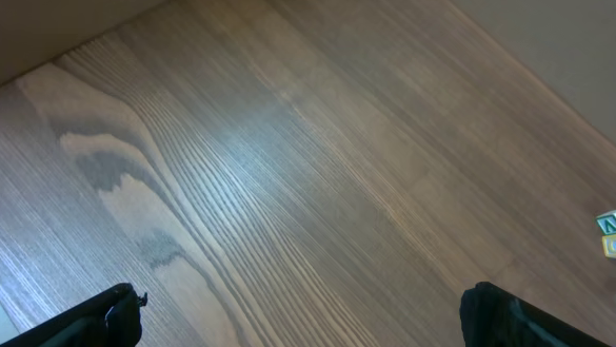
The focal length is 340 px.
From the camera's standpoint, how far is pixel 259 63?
528 mm

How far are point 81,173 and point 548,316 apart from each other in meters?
0.50

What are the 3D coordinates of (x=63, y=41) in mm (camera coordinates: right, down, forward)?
(-343, -185, 478)

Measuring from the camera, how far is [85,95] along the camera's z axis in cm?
47.4

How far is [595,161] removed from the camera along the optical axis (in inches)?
21.27

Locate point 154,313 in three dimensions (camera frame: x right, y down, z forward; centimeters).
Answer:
(-17.8, 16.2, 38.8)

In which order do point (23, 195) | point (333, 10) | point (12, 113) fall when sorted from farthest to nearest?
point (333, 10) > point (12, 113) > point (23, 195)

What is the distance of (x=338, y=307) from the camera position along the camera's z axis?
0.41m

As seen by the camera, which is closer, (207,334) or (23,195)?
(207,334)

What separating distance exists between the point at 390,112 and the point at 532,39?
0.27m

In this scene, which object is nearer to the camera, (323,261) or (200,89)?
(323,261)

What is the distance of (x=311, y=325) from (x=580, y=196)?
1.473 feet

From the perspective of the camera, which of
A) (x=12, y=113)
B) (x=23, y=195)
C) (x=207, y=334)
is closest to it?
(x=207, y=334)

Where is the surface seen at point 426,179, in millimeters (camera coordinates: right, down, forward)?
(171, 9, 492)

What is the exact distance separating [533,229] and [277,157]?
379mm

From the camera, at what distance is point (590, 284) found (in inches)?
18.29

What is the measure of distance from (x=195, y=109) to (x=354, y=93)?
0.24m

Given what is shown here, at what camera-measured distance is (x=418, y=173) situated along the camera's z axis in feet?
1.62

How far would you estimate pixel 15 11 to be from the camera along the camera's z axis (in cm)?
41.0

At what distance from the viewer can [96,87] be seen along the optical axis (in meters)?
0.48

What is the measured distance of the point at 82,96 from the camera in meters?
0.47

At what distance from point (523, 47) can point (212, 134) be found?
531 millimetres

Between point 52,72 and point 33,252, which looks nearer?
point 33,252
